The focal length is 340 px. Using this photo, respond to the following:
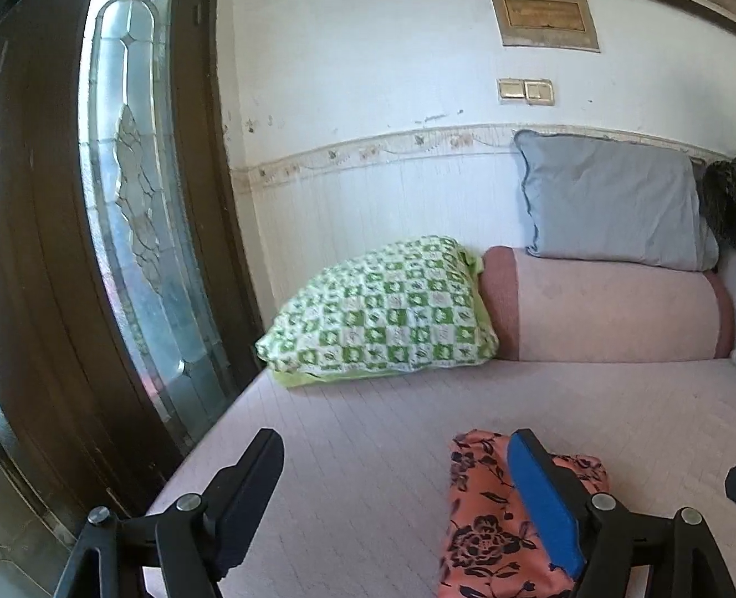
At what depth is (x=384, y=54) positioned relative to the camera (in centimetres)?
92.5

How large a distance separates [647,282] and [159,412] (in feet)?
4.686

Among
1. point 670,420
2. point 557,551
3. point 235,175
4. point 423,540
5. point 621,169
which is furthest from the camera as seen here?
point 235,175

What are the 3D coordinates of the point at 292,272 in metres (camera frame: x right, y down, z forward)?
(-0.299, -0.108, 1.321)

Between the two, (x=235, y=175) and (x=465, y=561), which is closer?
(x=465, y=561)

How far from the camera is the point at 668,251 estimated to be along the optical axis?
2.221 ft

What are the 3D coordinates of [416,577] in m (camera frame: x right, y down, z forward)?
(0.053, 0.331, 0.304)

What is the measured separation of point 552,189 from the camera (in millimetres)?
801

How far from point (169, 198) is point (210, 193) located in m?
0.186

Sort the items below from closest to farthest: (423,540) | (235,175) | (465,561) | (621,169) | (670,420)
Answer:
(465,561), (423,540), (670,420), (621,169), (235,175)

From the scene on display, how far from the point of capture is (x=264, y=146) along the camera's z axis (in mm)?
1170

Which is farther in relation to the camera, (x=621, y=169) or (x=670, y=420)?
(x=621, y=169)

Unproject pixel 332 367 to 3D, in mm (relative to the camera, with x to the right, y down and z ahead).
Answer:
(-77, 145, 709)

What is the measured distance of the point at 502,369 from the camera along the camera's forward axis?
726 millimetres

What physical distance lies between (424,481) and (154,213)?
1003 millimetres

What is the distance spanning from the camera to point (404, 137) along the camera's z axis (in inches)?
39.65

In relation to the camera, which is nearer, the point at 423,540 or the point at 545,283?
the point at 423,540

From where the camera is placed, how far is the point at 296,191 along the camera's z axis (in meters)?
1.193

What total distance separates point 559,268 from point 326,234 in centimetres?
78.8

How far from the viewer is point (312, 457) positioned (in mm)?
539

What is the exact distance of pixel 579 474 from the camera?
0.331 m

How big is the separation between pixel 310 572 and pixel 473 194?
103.3 cm

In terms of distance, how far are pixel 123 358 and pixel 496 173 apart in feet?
3.933
